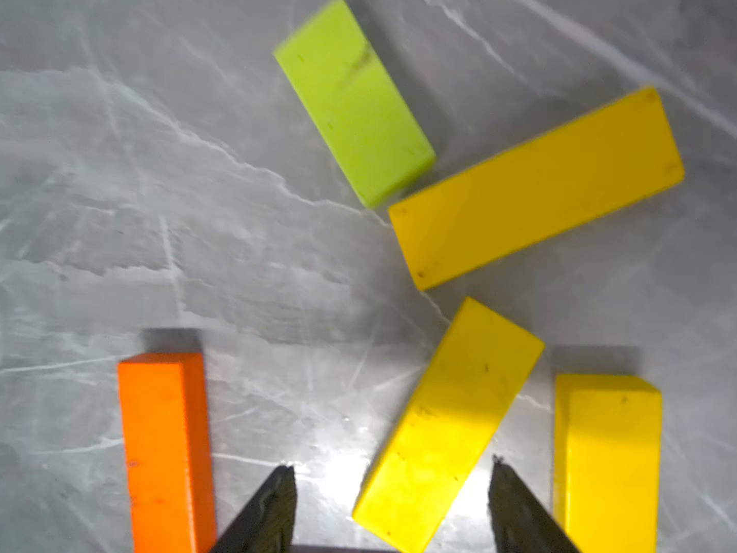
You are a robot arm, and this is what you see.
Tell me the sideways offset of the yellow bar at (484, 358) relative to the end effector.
3.6 centimetres to the right.
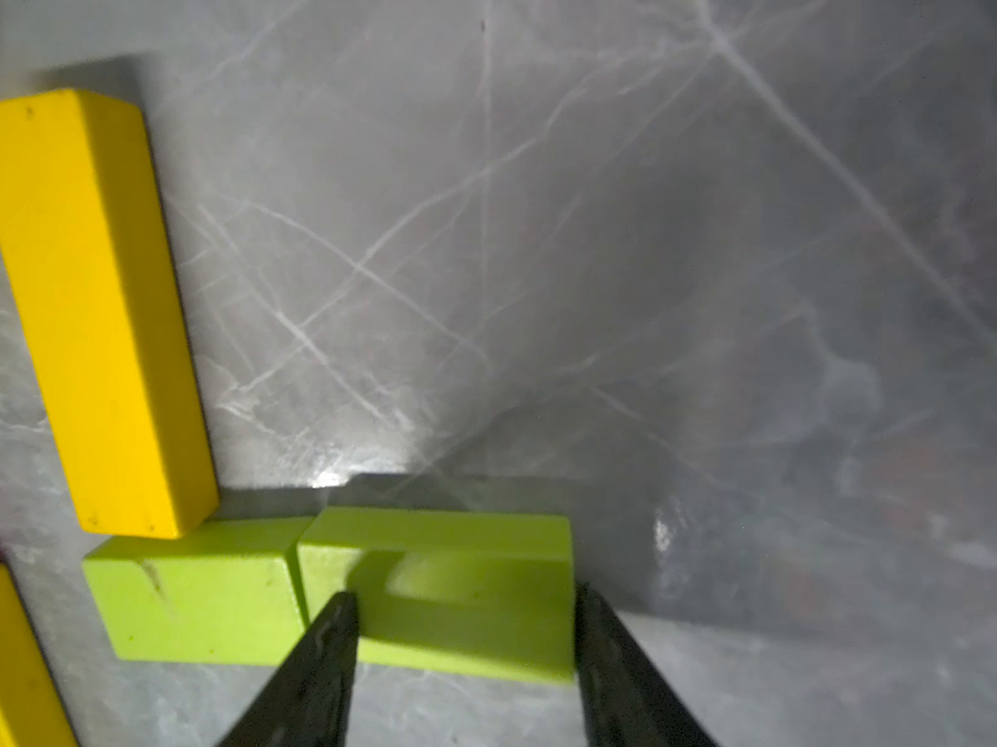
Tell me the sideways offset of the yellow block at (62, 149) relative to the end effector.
7.7 centimetres to the left.
